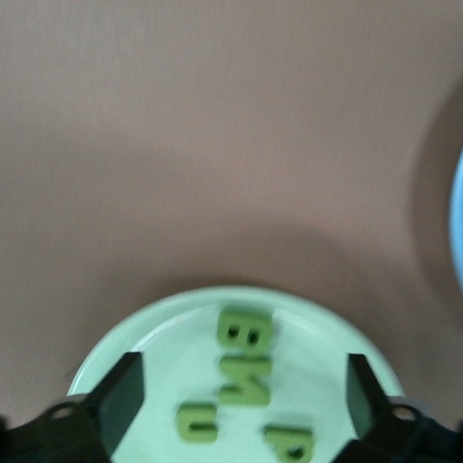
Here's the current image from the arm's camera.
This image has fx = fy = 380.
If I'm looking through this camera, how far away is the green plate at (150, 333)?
~21.6 cm
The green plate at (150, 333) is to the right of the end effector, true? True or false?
false
